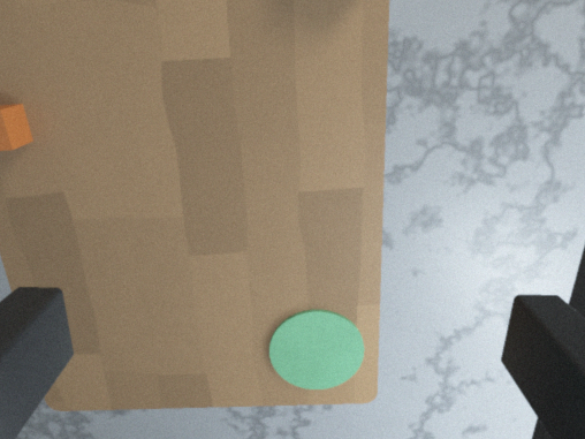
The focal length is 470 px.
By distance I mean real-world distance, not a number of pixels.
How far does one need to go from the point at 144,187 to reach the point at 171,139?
0.150 ft

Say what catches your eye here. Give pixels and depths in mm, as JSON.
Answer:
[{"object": "block", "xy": [12, 127], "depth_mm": 339}, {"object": "coaster", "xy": [317, 349], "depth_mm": 430}]

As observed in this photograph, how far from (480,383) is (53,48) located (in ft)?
1.51

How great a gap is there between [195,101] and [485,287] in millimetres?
286

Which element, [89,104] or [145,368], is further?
[145,368]

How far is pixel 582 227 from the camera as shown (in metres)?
0.39

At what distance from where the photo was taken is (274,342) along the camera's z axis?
428 millimetres

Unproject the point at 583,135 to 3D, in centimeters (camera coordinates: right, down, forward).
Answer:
(22.0, -6.4, 35.9)

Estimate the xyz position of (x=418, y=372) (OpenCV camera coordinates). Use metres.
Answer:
(0.119, 0.144, 0.444)

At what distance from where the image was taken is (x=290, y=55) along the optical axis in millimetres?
339

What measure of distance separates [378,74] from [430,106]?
0.152 ft

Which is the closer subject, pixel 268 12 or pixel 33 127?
pixel 268 12

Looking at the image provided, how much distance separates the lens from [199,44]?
33.7 centimetres

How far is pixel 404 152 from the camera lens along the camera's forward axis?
1.198 feet

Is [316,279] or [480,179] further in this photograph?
[316,279]

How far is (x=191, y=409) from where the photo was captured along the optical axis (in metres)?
0.46

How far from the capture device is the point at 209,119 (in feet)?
1.17

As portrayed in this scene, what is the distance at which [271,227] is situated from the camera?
39.0 centimetres
